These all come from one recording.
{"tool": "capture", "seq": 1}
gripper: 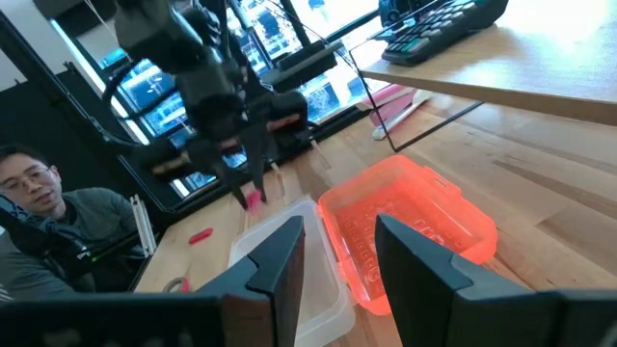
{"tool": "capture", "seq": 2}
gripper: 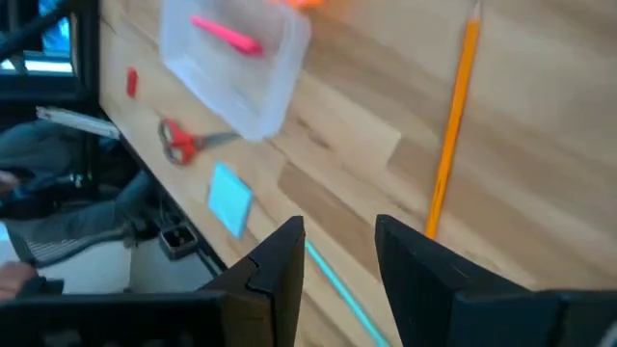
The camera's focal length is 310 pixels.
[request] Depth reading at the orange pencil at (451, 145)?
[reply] 23.1 cm
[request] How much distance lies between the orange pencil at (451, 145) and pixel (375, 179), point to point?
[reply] 7.2 cm
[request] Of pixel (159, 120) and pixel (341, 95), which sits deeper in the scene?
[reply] Pixel (159, 120)
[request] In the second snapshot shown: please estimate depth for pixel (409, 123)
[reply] 24.8 cm
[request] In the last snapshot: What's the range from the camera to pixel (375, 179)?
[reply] 27.8 cm
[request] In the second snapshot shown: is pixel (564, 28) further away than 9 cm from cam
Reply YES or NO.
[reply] YES
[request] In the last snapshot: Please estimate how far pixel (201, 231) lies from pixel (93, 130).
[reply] 40.3 cm
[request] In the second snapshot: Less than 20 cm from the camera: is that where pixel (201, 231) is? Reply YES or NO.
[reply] NO
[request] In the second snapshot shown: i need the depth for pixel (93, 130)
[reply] 66.8 cm
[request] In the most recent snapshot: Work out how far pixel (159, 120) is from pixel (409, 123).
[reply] 44.3 cm
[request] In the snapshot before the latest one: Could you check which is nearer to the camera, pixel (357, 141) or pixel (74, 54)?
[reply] Pixel (357, 141)
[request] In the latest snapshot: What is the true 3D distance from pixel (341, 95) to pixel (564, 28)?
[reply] 15.8 cm
